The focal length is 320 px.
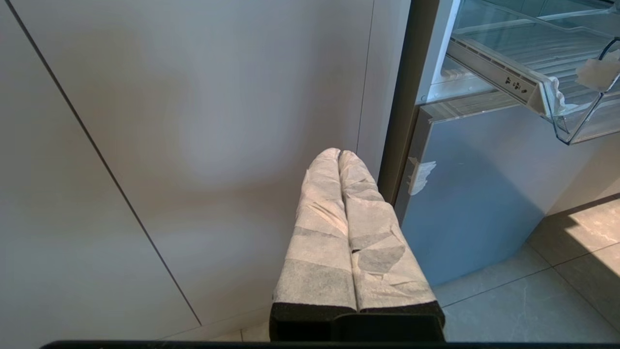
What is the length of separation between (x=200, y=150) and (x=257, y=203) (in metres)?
0.185

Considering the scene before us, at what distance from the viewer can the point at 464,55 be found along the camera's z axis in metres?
0.581

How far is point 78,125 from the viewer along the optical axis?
0.442m

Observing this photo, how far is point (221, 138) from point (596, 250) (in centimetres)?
157.4

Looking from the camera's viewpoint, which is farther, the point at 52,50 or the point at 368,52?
the point at 368,52

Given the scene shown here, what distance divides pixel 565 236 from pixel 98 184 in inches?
66.01

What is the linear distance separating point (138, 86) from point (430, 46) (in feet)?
1.530

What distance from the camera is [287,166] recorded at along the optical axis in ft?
2.081

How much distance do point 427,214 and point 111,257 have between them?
2.324 ft

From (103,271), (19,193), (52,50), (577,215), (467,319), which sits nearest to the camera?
(52,50)

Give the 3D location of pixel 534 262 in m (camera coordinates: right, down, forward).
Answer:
(0.902, 0.348, 1.257)

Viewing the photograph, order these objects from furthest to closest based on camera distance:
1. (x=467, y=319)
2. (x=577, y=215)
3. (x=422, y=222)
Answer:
(x=577, y=215), (x=467, y=319), (x=422, y=222)

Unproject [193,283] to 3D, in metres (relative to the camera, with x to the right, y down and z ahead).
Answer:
(-0.291, 0.268, 0.789)

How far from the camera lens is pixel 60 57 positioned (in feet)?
1.255

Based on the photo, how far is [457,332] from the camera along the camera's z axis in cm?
107.3

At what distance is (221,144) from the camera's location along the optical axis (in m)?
0.545

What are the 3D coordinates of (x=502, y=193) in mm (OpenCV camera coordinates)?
(520, 48, 848)

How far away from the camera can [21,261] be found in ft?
1.846

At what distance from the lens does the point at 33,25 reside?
355 millimetres

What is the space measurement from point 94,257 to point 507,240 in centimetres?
122.2

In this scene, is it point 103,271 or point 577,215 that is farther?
point 577,215

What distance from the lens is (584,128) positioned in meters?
0.431
